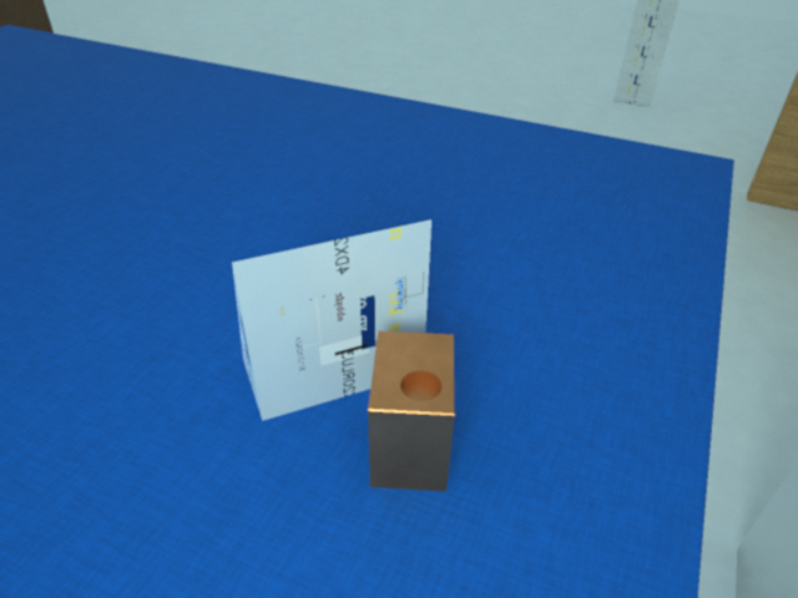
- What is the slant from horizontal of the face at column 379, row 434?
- 90 degrees
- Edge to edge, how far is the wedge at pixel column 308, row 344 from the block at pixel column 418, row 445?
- 2 centimeters
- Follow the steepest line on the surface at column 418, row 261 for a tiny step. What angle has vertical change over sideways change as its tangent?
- 90 degrees
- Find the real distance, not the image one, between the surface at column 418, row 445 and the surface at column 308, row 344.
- 10 centimeters
